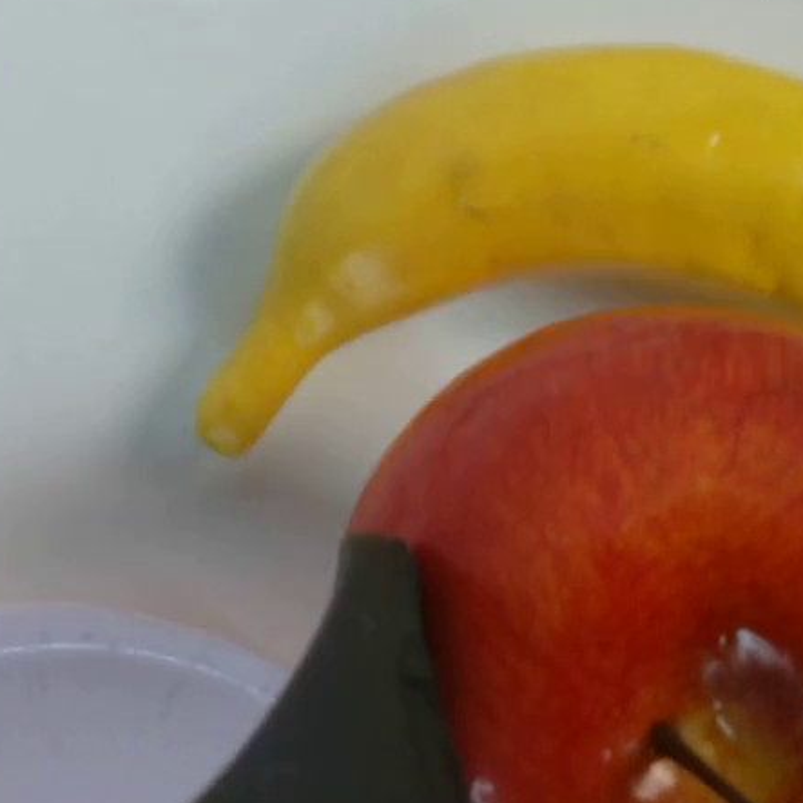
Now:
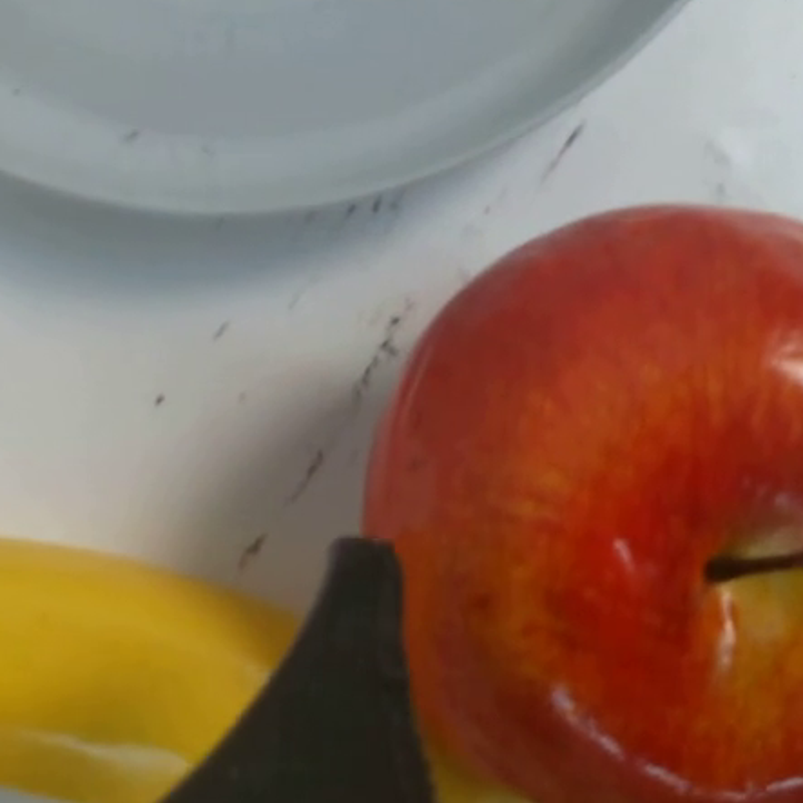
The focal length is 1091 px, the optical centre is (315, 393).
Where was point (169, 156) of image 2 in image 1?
out of view
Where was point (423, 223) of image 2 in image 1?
out of view
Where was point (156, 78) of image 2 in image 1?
out of view
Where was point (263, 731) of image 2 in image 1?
on the gripper
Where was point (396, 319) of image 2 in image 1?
out of view
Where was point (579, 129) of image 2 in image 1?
out of view
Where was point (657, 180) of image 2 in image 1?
out of view
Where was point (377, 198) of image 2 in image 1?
out of view
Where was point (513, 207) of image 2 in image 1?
out of view
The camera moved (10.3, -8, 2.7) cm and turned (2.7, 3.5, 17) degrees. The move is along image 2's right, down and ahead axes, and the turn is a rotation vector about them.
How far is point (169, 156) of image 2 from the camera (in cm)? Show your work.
In image 1: out of view, so can't triangulate
Depth ≈ 18.3 cm
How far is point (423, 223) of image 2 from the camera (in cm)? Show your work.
In image 1: out of view, so can't triangulate
Depth ≈ 18.8 cm
